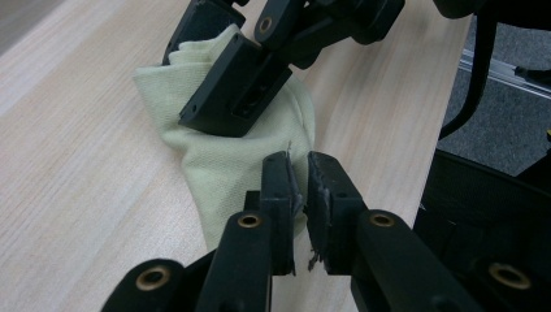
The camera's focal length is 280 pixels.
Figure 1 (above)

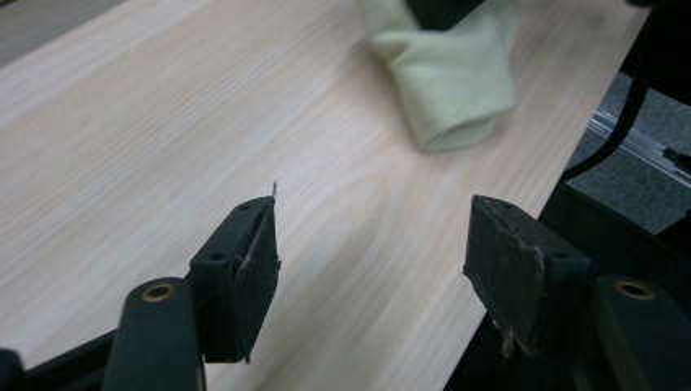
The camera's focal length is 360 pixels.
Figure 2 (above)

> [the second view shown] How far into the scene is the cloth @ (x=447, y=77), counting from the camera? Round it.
6 in, roughly.
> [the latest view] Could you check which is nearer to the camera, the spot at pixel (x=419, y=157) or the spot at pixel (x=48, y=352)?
The spot at pixel (x=48, y=352) is the nearer one.
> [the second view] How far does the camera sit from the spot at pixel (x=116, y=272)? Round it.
That's 5 in.
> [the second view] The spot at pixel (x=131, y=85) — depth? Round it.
The camera is 6 in from the spot at pixel (x=131, y=85).
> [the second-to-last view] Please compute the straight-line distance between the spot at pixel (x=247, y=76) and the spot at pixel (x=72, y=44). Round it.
That's roughly 5 in.
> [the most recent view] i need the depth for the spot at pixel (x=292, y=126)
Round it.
Depth: 6 in.
